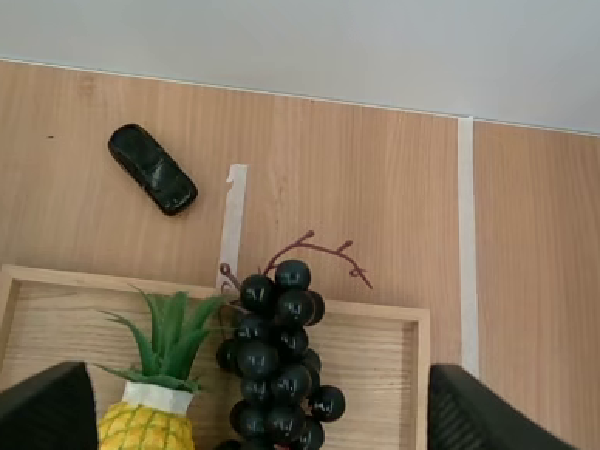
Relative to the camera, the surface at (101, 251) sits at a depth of 39.4 cm.
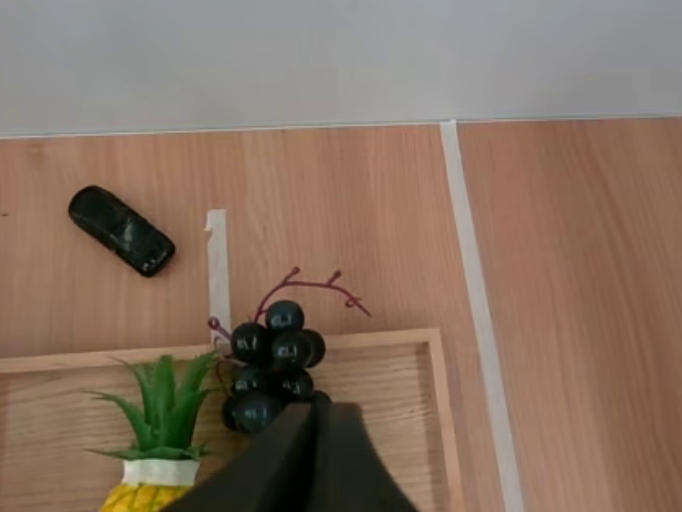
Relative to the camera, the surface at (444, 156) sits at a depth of 44.5 cm.
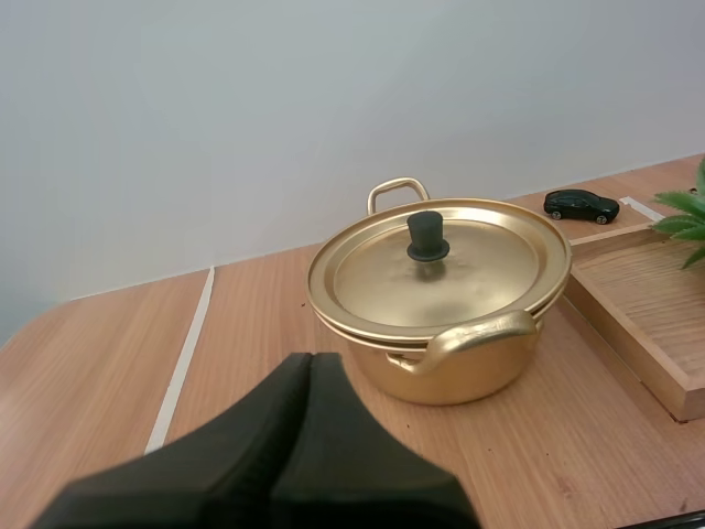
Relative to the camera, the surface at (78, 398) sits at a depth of 35.4 cm.
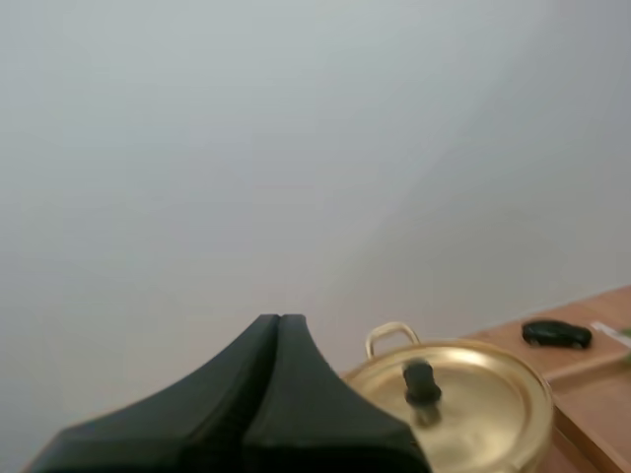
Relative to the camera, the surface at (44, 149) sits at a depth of 43.4 cm.
